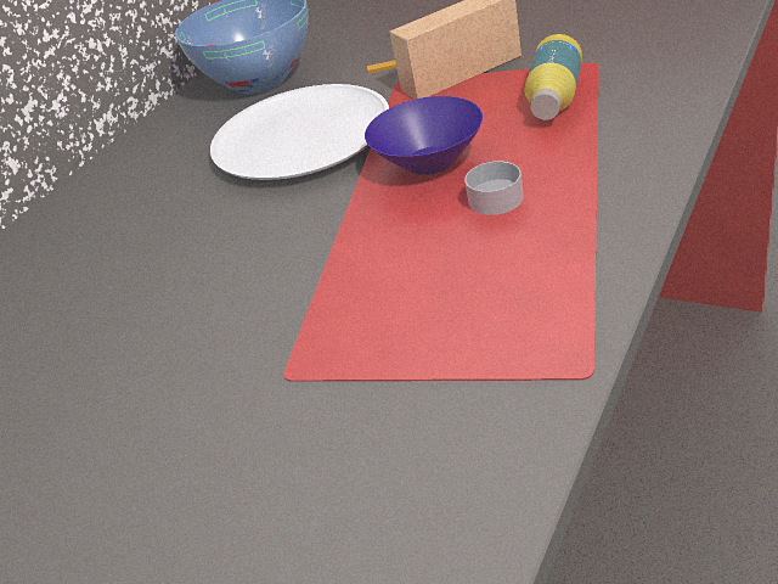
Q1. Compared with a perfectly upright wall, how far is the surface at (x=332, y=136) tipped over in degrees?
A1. 90 degrees.

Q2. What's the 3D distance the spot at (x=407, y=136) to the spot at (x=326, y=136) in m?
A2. 0.11 m.

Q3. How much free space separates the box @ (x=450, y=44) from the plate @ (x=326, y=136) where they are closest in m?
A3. 0.04 m.

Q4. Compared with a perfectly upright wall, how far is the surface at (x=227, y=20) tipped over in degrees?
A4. 18 degrees.

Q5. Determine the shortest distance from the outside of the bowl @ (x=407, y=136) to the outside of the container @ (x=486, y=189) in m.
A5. 0.03 m.

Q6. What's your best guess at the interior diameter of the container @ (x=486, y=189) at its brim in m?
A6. 0.05 m.

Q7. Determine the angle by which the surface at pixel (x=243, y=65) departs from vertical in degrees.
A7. 23 degrees.

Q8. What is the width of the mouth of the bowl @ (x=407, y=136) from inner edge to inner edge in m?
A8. 0.12 m.

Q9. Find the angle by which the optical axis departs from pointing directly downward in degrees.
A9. 52 degrees.

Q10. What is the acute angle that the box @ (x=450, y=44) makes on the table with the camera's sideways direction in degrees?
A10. 29 degrees.

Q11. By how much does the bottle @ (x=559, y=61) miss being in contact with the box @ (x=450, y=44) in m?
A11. 0.07 m.

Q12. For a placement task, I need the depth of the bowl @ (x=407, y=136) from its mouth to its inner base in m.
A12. 0.04 m.

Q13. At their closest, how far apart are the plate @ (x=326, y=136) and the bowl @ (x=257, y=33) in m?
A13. 0.03 m.

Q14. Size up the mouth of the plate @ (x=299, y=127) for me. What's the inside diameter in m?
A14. 0.20 m.

